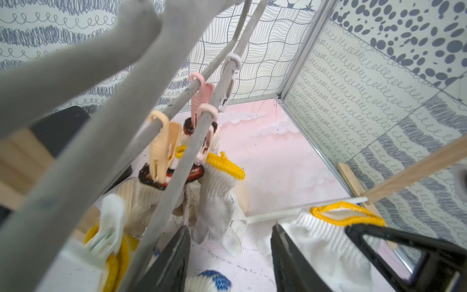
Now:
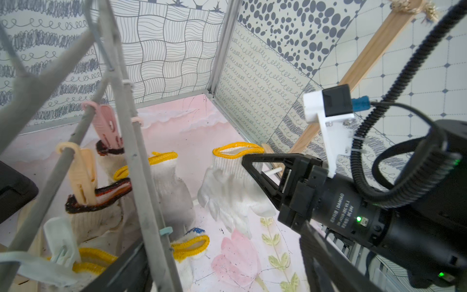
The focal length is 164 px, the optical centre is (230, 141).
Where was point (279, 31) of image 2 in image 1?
[393, 28]
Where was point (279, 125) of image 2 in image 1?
[370, 145]
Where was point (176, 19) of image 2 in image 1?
[265, 19]
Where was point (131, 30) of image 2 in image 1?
[222, 30]
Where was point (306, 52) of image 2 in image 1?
[439, 53]
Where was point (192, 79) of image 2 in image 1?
[265, 82]
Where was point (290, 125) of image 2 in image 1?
[388, 147]
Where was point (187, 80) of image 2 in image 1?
[259, 83]
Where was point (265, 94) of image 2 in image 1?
[355, 105]
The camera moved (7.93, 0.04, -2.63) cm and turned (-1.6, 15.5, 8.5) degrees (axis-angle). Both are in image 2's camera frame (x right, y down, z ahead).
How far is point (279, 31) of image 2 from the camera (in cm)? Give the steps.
Same point in image 1: (393, 28)
Lens distortion: small, but non-square pixels can throw off triangulation
Depth by eye ~ 46.8 cm
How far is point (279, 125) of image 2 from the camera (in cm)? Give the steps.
Same point in image 1: (370, 145)
Lens distortion: small
Without the rotation = (370, 145) rotated by (1.6, -15.5, -8.5) degrees = (306, 126)
Shift in x = 306 - 279 = 27 px
Pixels from centre = 306 - 230 = 76 px
Depth = (focal length * move right - pixels from centre * move ahead) / shift = (164 * 7.93 - 76 * (-2.63)) / 27 = (1300.52 - (-199.88)) / 27 = 1500.4 / 27 = 55.6 cm
